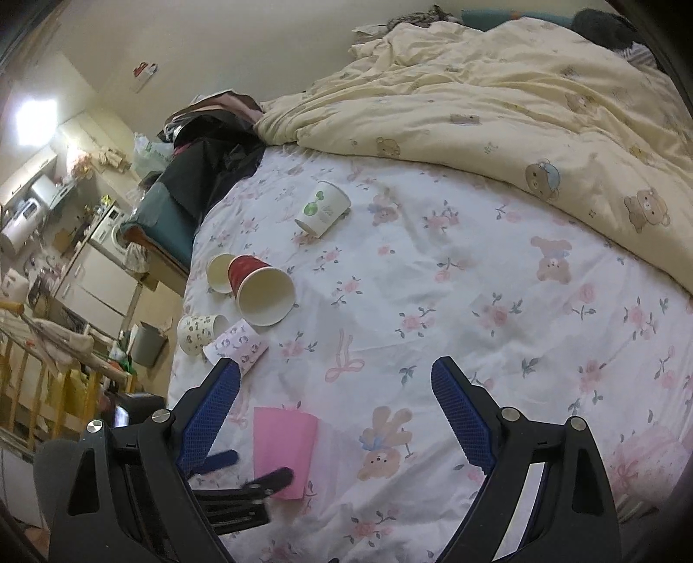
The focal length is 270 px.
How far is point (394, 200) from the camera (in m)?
0.41
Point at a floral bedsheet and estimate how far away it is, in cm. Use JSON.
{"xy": [441, 260], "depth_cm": 30.9}
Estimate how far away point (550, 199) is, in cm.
23.7
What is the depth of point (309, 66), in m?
1.10
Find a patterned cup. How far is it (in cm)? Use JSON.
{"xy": [263, 290], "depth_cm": 35.5}
